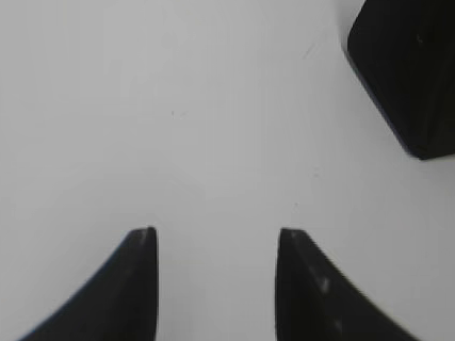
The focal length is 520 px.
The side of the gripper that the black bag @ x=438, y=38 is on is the right.
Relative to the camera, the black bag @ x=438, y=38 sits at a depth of 40 centimeters.
